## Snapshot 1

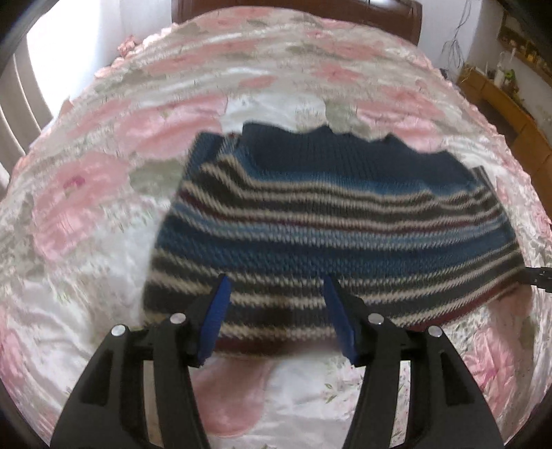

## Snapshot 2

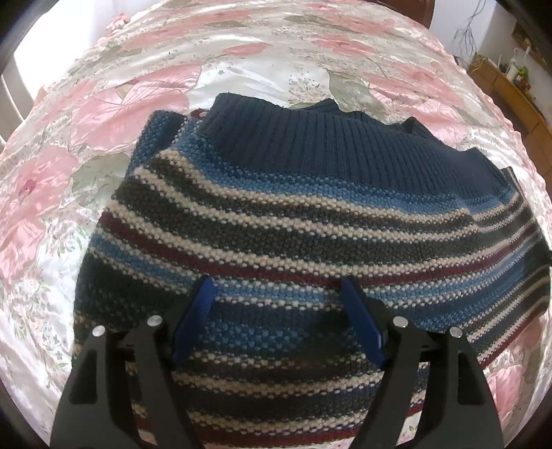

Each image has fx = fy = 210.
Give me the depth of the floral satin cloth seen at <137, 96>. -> Roughly 18.1cm from the viewpoint.
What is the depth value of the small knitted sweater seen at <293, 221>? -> About 12.8cm.
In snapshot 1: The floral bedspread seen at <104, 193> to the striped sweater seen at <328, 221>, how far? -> Around 27.1cm, point to point.
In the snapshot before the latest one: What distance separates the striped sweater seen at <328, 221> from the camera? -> About 19.7cm.
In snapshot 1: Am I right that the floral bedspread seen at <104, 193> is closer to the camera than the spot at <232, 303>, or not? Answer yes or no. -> no
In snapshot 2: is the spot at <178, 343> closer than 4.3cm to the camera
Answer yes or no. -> no
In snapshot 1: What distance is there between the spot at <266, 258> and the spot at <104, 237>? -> About 17.9cm, straight-line.
